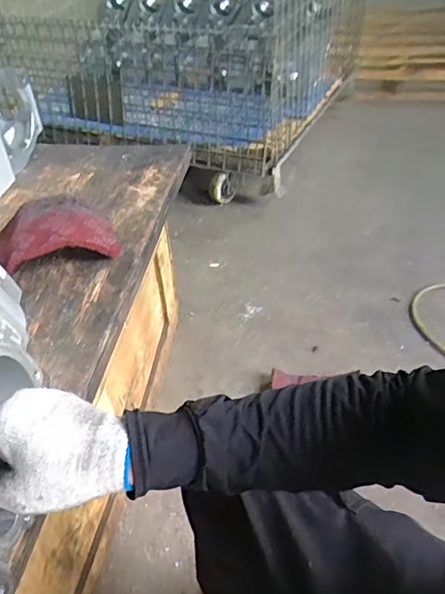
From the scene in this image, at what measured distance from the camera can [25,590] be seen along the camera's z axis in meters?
0.686

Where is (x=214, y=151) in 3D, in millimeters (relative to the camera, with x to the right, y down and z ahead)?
(-33, -487, 1876)

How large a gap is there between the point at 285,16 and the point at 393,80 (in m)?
0.748

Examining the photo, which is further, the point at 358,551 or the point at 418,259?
the point at 418,259

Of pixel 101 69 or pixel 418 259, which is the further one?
pixel 101 69

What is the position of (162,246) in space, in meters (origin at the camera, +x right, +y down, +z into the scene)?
(-0.146, -0.118, 1.291)

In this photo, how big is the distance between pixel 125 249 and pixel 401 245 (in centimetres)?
106.6

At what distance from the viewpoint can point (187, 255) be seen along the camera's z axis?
176.3 cm

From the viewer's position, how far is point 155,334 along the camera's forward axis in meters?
1.295

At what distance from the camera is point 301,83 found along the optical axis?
6.994 ft

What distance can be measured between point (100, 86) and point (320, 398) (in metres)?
1.903

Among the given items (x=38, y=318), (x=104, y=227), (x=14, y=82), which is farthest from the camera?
(x=14, y=82)

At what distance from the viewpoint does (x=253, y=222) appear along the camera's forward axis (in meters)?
1.899

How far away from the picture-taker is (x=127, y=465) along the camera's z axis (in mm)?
347

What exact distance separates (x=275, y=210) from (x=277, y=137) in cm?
23.8

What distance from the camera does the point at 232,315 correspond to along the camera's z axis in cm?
150.3

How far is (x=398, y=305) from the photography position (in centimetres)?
147.5

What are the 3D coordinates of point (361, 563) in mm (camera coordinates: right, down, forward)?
(143, 273, 524)

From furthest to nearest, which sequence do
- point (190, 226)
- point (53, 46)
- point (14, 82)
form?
point (53, 46), point (190, 226), point (14, 82)

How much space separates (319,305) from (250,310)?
0.678ft

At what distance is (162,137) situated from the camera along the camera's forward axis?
2.022 metres

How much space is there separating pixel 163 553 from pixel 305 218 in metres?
1.304

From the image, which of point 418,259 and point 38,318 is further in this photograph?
point 418,259
